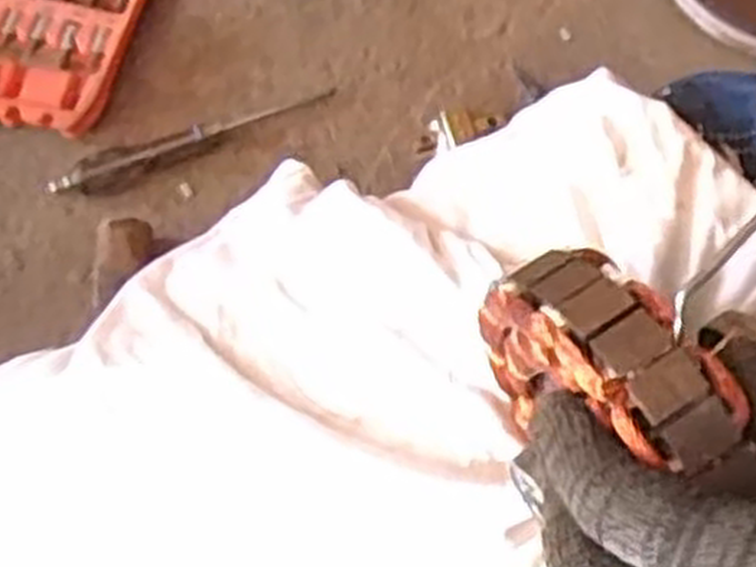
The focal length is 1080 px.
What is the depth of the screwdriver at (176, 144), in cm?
79.2
